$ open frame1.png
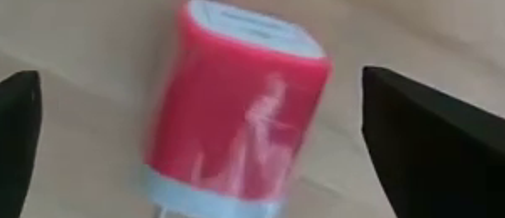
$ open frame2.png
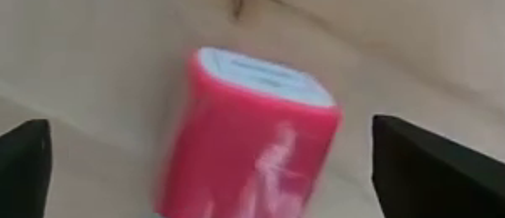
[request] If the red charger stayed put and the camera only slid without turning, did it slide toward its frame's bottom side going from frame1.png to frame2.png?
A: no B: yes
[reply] A
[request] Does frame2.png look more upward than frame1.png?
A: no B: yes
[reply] B
